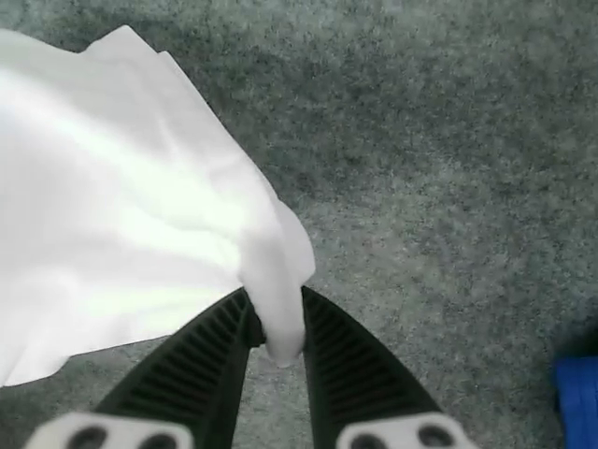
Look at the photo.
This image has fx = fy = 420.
Operator: Looking at this photo, what's the depth of the spot at pixel x=381, y=215? Reply in plain English.
Robot: About 217 mm.
Operator: Looking at this photo, what's the depth of the spot at pixel x=490, y=81? Reply in plain English.
Robot: About 200 mm.
Operator: Looking at this photo, what's the depth of the spot at pixel x=561, y=167? Reply in plain English.
Robot: About 210 mm.
Operator: Looking at this photo, what's the depth of the blue shirt at x=579, y=394? Reply in plain English.
Robot: About 222 mm.
Operator: Looking at this photo, what's the depth of the spot at pixel x=582, y=422? Reply in plain English.
Robot: About 225 mm.
